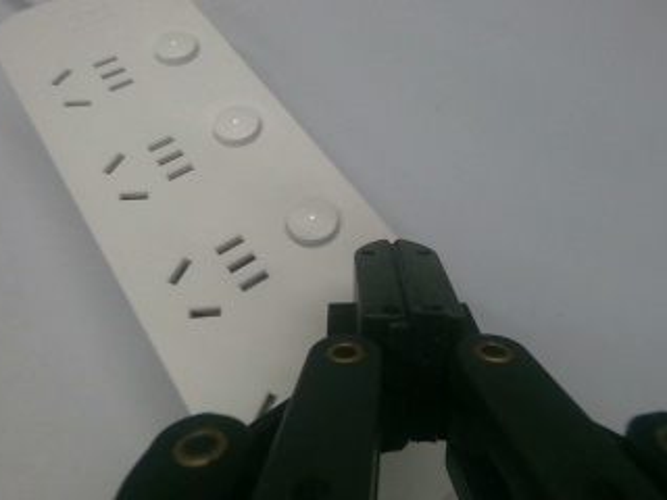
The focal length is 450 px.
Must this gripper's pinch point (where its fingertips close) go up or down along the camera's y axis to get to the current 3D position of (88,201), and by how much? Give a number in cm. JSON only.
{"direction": "up", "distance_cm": 2.0}

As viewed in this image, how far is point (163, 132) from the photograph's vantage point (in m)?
0.137

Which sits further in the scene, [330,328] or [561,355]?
[561,355]

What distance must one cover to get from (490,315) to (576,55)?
146mm

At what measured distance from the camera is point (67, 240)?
6.04 inches

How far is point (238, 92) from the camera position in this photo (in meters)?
0.147

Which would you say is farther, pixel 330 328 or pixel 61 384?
pixel 61 384

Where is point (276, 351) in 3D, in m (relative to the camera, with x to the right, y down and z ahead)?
(-0.013, 0.024, 0.107)

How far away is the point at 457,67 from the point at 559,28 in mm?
64

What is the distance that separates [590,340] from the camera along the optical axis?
0.145 meters

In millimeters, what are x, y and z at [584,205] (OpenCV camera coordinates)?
(96, -17, 170)

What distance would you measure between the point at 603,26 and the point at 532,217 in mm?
131

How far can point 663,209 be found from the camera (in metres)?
0.172

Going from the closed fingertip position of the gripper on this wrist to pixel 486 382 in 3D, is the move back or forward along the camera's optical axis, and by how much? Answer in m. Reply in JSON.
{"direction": "back", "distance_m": 0.049}

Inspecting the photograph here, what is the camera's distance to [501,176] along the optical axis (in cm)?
17.5

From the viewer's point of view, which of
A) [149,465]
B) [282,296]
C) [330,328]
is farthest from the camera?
[282,296]

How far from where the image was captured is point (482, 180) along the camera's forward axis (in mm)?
173

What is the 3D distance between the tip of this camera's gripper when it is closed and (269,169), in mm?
47

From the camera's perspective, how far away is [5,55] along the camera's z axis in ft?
0.490

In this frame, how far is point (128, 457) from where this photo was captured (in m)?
0.124

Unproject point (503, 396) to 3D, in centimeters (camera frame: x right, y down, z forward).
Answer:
(2.3, 2.0, 6.0)

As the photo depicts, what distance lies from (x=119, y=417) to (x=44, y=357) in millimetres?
30

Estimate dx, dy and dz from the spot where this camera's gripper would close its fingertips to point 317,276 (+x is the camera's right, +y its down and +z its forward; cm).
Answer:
(-1.5, 0.0, 0.4)

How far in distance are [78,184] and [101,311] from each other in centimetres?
4.1

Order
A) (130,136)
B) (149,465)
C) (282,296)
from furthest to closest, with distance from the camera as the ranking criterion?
(130,136) → (282,296) → (149,465)

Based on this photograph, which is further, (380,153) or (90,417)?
(380,153)

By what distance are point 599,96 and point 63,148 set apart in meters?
0.212
